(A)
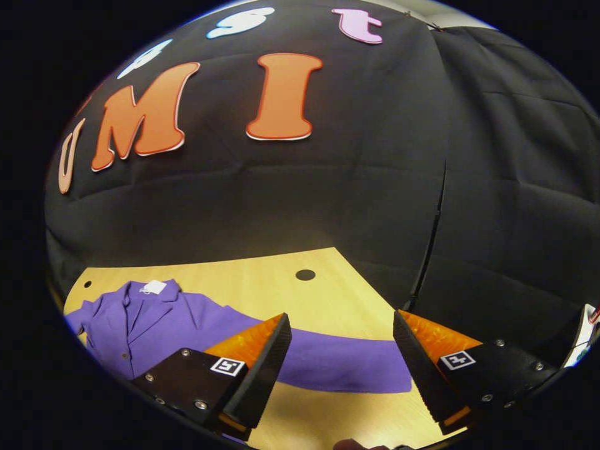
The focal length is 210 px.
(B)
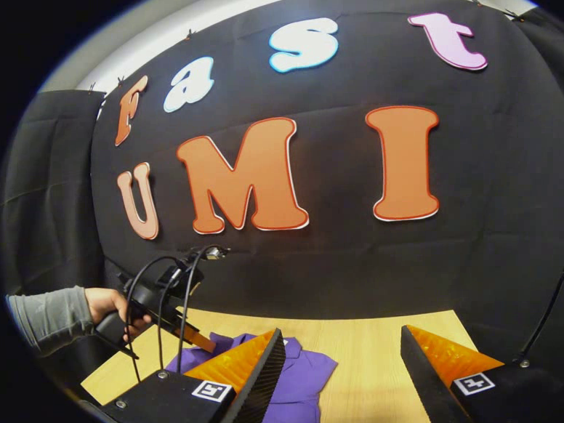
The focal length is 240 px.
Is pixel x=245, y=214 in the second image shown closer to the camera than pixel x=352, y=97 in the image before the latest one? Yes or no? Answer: no
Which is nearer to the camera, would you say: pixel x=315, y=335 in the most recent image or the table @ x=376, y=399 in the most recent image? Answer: the table @ x=376, y=399 in the most recent image
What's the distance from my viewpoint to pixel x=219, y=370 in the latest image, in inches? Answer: roughly 3.5in
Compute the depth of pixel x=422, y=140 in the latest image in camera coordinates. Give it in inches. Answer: roughly 16.3in
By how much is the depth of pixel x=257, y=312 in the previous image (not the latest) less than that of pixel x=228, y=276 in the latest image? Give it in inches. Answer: 13.0in
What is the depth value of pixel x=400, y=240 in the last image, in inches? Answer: roughly 19.8in
